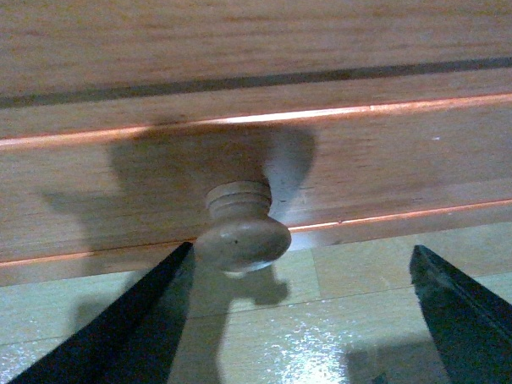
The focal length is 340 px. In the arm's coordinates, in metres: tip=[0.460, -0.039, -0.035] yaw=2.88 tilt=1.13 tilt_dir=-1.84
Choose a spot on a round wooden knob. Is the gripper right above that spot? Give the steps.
Round wooden knob: at (244, 232)
Spot straight below the gripper: (267, 373)
Offset right in the picture ≈ -0.015 m
Offset up in the picture ≈ -0.004 m
Picture right, in the arm's axes = (cos(yaw), sin(yaw)) = (cos(2.88), sin(2.88)) = (-0.966, 0.259)
Picture up, in the arm's axes = (-sin(yaw), cos(yaw)) = (-0.259, -0.966)
Move = offset right · picture right + offset up · picture up = -0.015 · (-0.966, 0.259) + (-0.004) · (-0.259, -0.966) = (0.016, 0.000) m
New position = tip + move = (0.460, -0.039) + (0.016, 0.000) = (0.476, -0.039) m
Length of the move = √(0.016² + 0.000²) = 0.016 m
Lined up (within 0.02 m)? 0.016 < 0.02, so yes
